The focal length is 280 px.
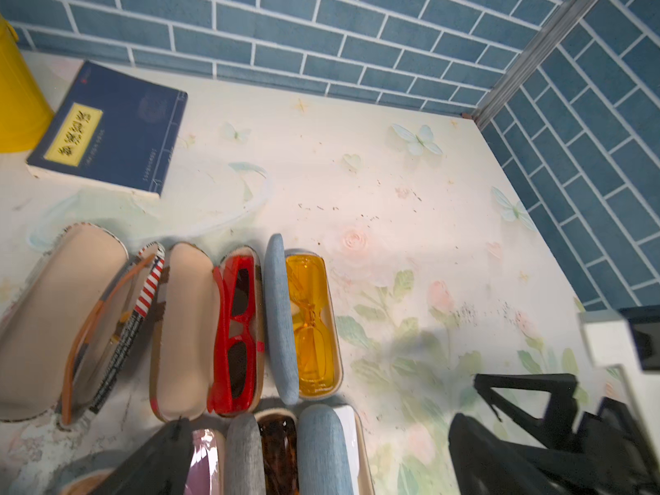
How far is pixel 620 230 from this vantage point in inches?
20.94

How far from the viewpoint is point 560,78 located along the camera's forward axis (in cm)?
60.7

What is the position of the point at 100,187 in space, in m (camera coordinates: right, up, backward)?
(-0.270, 0.065, -0.318)

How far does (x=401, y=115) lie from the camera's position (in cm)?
62.2

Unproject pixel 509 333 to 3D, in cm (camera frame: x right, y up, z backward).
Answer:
(27.9, -12.7, -43.6)

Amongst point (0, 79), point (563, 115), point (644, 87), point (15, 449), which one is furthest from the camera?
point (563, 115)

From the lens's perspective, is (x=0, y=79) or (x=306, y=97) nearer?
(x=0, y=79)

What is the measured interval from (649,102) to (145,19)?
80.8cm

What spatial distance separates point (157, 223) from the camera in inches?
12.67

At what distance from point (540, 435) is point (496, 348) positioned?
0.580 ft

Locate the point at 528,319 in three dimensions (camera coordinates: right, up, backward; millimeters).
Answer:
(328, -114, -465)

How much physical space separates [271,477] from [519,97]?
0.834 meters

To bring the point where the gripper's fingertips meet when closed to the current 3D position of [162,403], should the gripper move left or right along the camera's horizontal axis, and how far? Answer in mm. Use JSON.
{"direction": "left", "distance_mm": 130}

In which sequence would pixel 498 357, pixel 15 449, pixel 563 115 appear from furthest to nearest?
pixel 563 115 → pixel 498 357 → pixel 15 449

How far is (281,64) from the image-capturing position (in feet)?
1.693

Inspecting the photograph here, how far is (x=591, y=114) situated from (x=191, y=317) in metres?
0.764

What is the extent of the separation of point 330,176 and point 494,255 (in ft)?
1.066

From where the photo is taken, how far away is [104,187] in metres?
0.318

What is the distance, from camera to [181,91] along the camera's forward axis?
42.0 centimetres

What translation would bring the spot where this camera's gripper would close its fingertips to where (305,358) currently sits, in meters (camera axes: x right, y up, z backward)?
(-0.022, -0.052, -0.188)

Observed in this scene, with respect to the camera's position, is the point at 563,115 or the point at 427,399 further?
the point at 563,115

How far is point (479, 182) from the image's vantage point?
0.607m

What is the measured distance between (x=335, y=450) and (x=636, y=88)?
2.365 feet

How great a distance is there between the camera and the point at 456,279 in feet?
1.475

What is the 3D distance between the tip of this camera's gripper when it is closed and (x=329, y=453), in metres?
0.162

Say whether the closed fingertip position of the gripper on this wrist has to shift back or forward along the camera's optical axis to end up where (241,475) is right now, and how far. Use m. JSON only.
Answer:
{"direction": "forward", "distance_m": 0.092}

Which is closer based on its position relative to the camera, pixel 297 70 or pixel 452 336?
pixel 452 336
